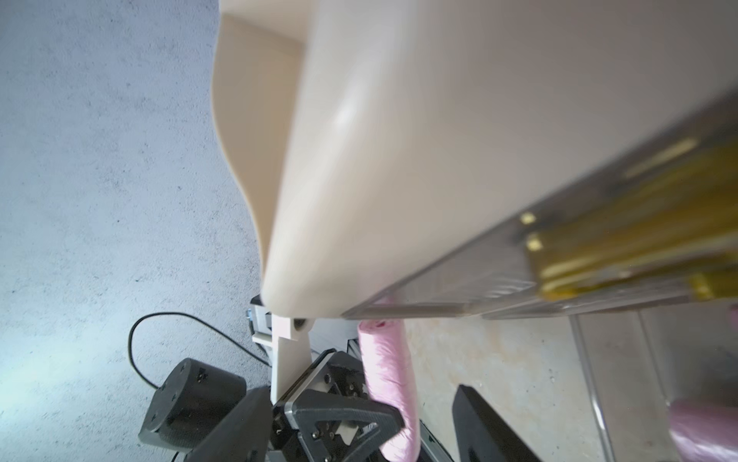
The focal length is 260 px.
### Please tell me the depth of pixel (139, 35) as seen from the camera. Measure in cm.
Approximately 47.0 cm.

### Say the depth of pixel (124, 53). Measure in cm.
Approximately 46.6 cm.

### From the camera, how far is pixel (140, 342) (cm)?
Approximately 52.2 cm.

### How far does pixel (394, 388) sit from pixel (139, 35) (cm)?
Approximately 68.3 cm.

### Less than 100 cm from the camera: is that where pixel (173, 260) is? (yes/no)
Yes.

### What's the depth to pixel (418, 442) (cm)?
Approximately 18.6 cm.

